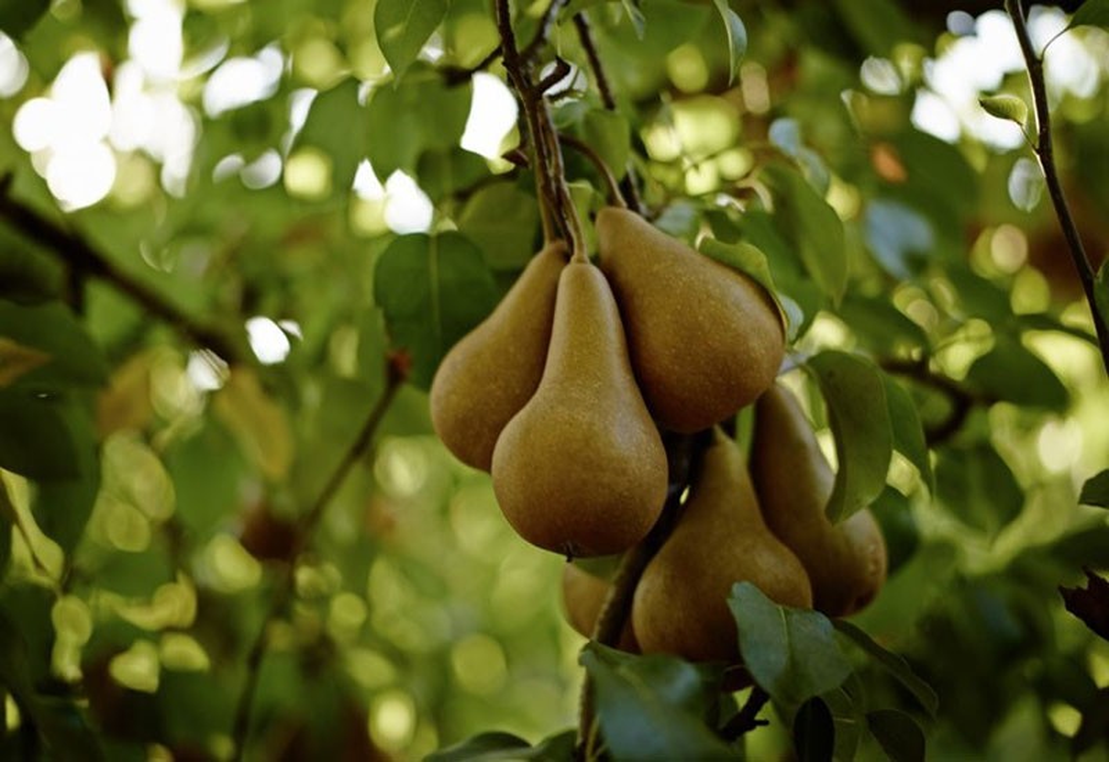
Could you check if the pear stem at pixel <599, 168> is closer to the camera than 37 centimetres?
no
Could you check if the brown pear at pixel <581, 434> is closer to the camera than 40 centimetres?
no
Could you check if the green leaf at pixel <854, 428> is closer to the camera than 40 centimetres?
no
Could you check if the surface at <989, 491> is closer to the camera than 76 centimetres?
no
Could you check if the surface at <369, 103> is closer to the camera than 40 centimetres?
no
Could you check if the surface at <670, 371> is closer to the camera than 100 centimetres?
yes
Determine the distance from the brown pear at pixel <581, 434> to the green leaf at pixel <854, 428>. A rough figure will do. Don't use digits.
fifteen centimetres
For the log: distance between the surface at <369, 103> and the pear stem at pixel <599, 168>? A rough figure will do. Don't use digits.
eighteen centimetres
